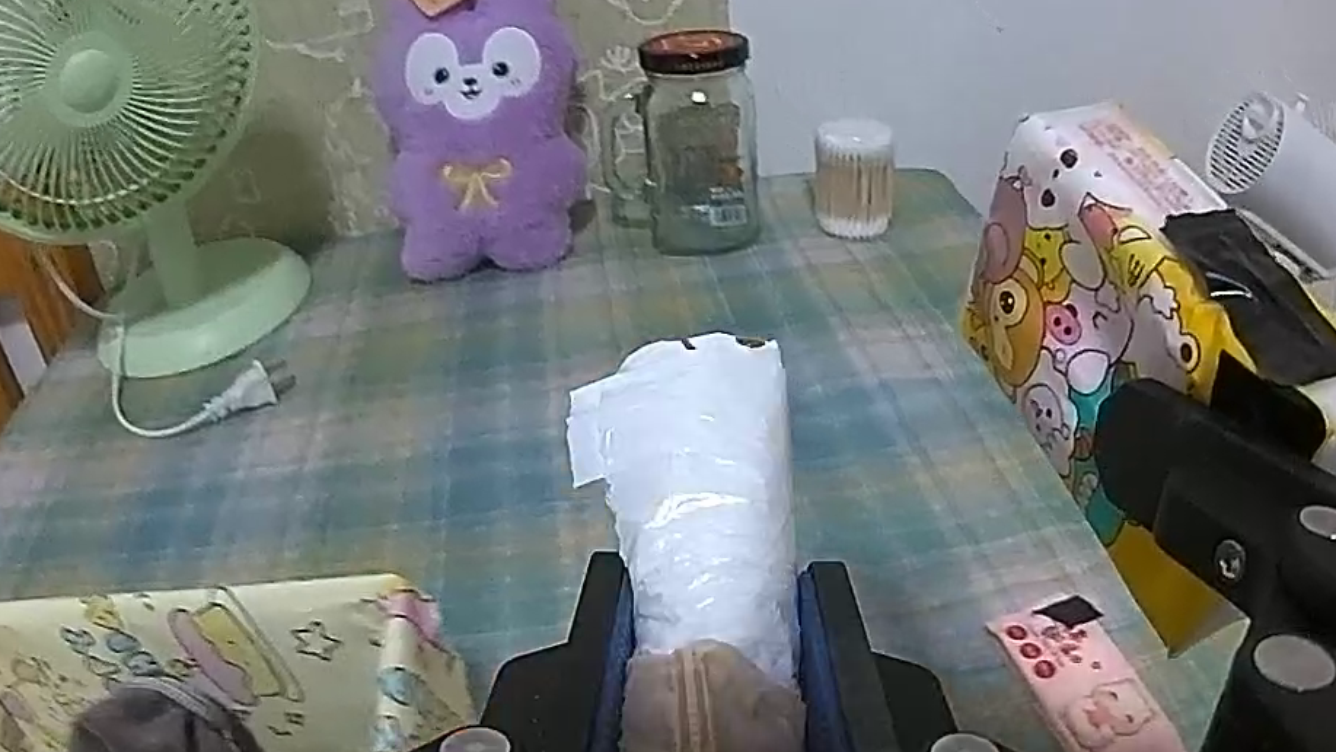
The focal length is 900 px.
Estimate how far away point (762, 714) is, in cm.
9.3
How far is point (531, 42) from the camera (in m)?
0.562
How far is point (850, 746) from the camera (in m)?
0.079
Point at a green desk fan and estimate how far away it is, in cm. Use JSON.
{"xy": [95, 91], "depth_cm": 38.0}
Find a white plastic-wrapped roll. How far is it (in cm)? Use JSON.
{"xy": [707, 484], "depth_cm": 11.5}
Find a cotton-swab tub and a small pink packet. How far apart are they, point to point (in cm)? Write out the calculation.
Cotton-swab tub: at (855, 185), depth ≈ 59.3 cm
Small pink packet: at (1086, 703), depth ≈ 28.2 cm
Gap in the image plane ≈ 23.9 cm
Depth gap = 59.3 - 28.2 = 31.1 cm
Straight-line distance = sqrt(gap in the image plane^2 + depth gap^2) = sqrt(23.9^2 + 31.1^2) = 39.2 cm
